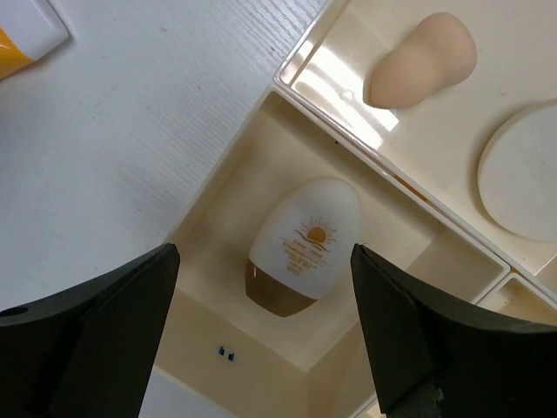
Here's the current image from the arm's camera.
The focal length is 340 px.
> Does the cream box at (383, 165) need to move down or up in the image so that it reaches the white egg-shaped bottle?
down
> gripper close to the cream box at (383, 165): should it move right or left to line up?
right
> Quick question: does the white egg-shaped bottle need to move left to line up with the motionless gripper?
yes
